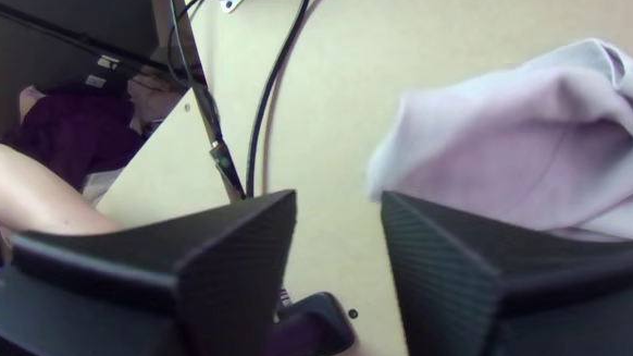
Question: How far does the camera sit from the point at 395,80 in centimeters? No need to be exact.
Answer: 23 cm.

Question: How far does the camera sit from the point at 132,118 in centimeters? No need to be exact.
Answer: 179 cm.

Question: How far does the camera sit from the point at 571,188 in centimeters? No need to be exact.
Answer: 16 cm.

